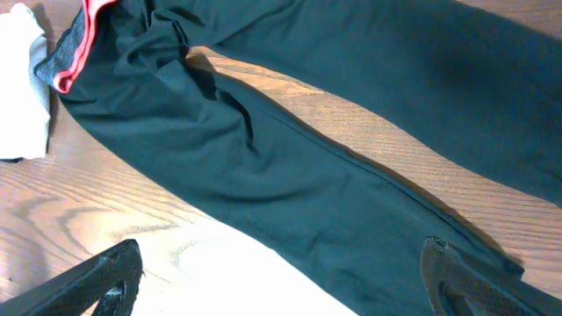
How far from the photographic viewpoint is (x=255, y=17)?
13.60 inches

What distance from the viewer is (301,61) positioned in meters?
0.327

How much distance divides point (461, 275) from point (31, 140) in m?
0.556

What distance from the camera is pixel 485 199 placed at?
266 millimetres

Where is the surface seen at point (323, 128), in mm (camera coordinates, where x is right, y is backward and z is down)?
(50, -317, -31)

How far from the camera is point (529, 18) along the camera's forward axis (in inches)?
10.39

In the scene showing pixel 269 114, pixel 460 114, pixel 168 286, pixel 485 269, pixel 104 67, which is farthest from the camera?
pixel 104 67

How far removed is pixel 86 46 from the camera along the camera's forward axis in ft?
1.377

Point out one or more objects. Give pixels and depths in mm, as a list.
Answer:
- black trousers (307,176): 316 mm

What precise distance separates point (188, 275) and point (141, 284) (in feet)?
0.251

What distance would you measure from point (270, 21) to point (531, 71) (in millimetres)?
269

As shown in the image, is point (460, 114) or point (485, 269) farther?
point (460, 114)

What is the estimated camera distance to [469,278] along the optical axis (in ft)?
0.237

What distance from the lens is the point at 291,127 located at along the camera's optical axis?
32.5 cm

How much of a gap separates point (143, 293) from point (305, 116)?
1.035ft

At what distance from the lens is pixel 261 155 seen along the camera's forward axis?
0.334 m

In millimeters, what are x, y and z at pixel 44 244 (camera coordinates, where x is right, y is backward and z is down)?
(-367, -442, 138)

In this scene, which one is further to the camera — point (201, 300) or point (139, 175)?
point (139, 175)
